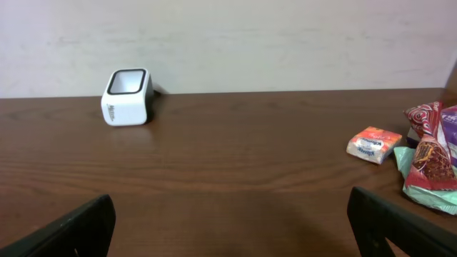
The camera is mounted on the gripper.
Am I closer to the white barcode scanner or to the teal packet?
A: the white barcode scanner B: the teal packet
B
